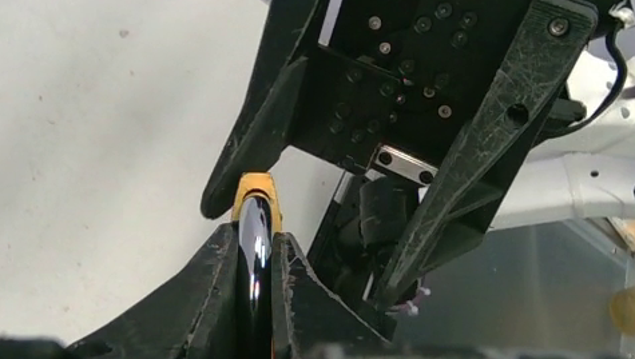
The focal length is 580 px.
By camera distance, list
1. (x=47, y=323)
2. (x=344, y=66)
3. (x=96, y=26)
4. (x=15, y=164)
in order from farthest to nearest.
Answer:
(x=96, y=26)
(x=15, y=164)
(x=47, y=323)
(x=344, y=66)

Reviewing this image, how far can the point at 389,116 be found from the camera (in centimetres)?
24.6

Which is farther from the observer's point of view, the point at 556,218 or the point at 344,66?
the point at 556,218

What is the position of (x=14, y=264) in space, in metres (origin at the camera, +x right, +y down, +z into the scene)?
(-0.279, 0.079, 0.512)

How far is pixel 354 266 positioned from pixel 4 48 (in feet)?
1.467

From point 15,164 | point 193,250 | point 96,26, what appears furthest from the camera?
point 96,26

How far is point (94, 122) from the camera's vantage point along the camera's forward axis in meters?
0.602

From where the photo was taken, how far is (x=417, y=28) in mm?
229

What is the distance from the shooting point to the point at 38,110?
57.6 centimetres

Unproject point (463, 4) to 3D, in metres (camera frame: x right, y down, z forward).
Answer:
(0.055, -0.066, 0.222)

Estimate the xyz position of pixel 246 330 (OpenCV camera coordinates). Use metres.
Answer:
(-0.015, 0.031, 0.117)

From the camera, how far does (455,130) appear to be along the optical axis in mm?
239

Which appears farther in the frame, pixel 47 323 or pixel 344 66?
pixel 47 323

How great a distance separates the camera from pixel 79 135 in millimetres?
588

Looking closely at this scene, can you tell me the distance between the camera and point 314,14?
223 mm

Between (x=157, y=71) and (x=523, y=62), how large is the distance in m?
0.533

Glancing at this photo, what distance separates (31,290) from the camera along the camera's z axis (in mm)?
512

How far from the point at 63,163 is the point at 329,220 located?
31.0 centimetres

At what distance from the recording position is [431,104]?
0.239 metres

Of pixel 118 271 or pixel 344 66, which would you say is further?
pixel 118 271

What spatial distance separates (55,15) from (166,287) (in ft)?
2.041

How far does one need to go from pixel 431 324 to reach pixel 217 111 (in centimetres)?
37.3

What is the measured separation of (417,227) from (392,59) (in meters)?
0.081
